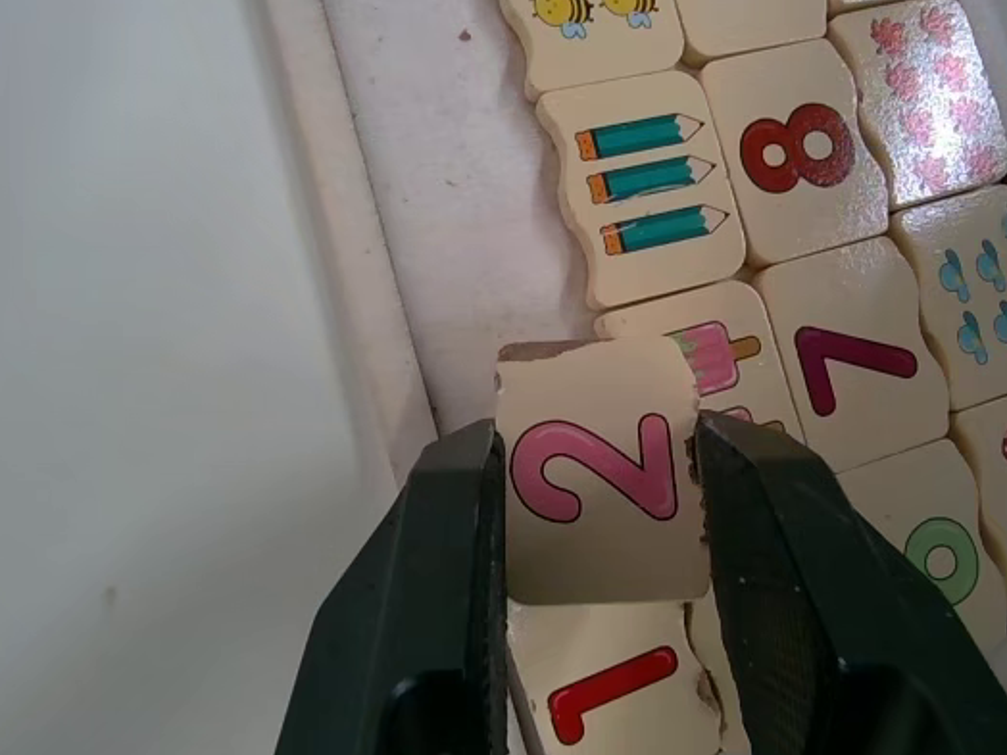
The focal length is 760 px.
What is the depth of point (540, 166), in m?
0.12
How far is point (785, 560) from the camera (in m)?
0.07
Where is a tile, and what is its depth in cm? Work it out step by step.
Pixel: (808, 179)
Endpoints: (771, 50), (825, 249)
Size in pixels = √((825 − 771)² + (249 − 50)²) = 206 px
Physical size ≈ 3.5 cm
Distance = focal length × physical size / size in pixels = 760 × 3.5 / 206 = 12.9 cm
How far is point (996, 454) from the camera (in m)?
0.13
